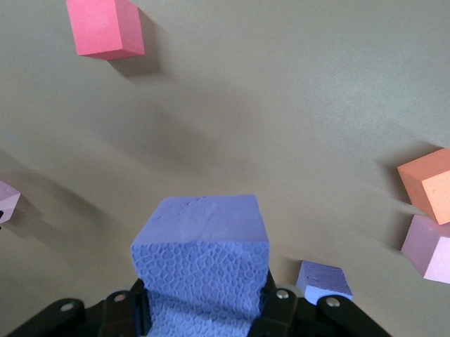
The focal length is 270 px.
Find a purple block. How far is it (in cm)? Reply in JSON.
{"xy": [200, 249], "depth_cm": 11.4}
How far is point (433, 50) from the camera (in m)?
0.313
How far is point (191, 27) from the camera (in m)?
0.348
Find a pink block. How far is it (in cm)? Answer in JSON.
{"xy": [425, 248], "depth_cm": 33.4}
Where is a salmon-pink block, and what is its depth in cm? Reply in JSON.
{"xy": [107, 29], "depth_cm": 30.8}
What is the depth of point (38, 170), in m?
0.445
